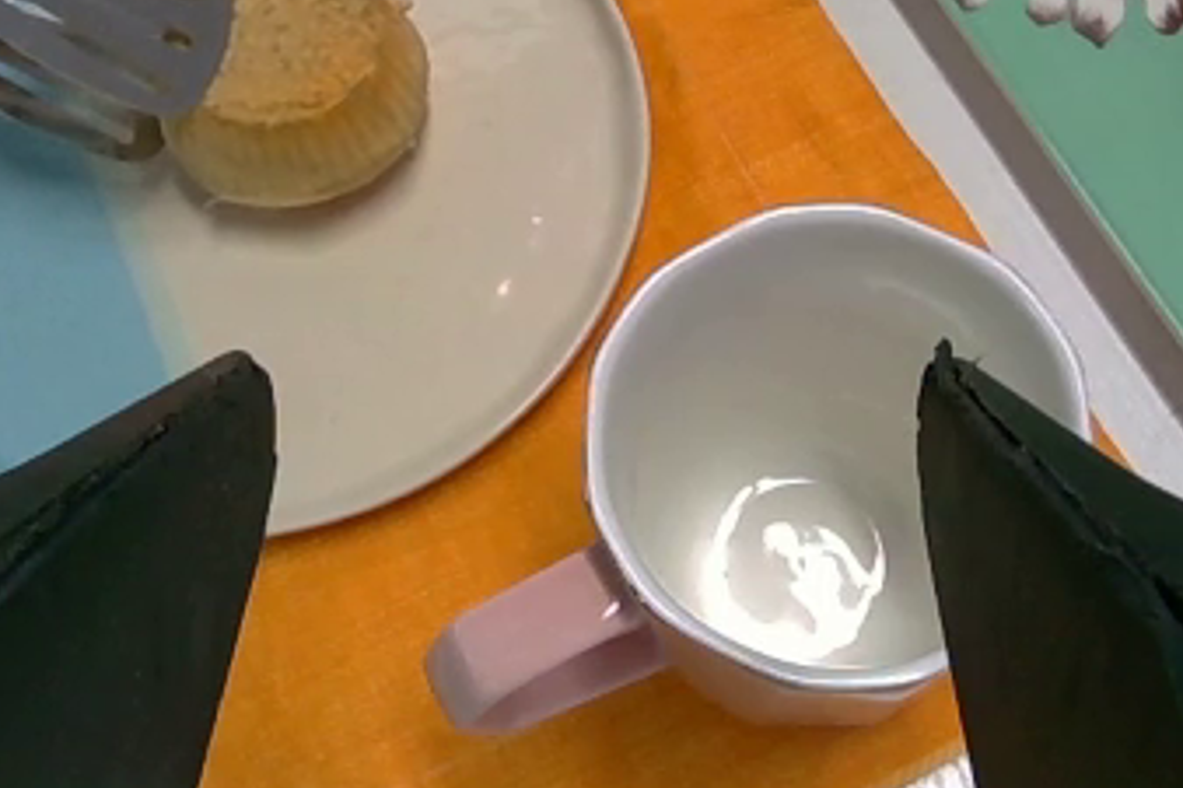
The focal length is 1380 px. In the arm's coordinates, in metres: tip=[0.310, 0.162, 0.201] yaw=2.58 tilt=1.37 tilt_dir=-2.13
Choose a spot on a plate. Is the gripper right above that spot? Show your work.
Plate: at (481, 271)
Going straight down, the gripper lands at: (615, 565)
Offset right in the image ~ -0.040 m
Offset up in the image ~ 0.100 m
Image right, in the arm's axes = (cos(yaw), sin(yaw)) = (cos(2.58), sin(2.58)) = (-0.846, 0.533)
Image up, in the arm's axes = (-sin(yaw), cos(yaw)) = (-0.533, -0.846)
Move = offset right * image right + offset up * image up = -0.040 * (-0.846, 0.533) + 0.100 * (-0.533, -0.846) = (-0.019, -0.106) m
Goal = tip + move = (0.310, 0.162) + (-0.019, -0.106) = (0.291, 0.056) m
Length of the move = sqrt((-0.019)**2 + (-0.106)**2) = 0.108 m
Lined up (within 0.02 m)? 0.108 >= 0.02, so no
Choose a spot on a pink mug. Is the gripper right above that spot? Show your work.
Pink mug: at (827, 467)
Going straight down, the gripper lands at: (615, 565)
Offset right in the image ~ 0.044 m
Offset up in the image ~ 0.044 m
Image right, in the arm's axes = (cos(yaw), sin(yaw)) = (cos(2.58), sin(2.58)) = (-0.846, 0.533)
Image up, in the arm's axes = (-sin(yaw), cos(yaw)) = (-0.533, -0.846)
Move = offset right * image right + offset up * image up = 0.044 * (-0.846, 0.533) + 0.044 * (-0.533, -0.846) = (-0.061, -0.014) m
Goal = tip + move = (0.310, 0.162) + (-0.061, -0.014) = (0.249, 0.148) m
Length of the move = sqrt((-0.061)**2 + (-0.014)**2) = 0.063 m
Lined up (within 0.02 m)? 0.063 >= 0.02, so no
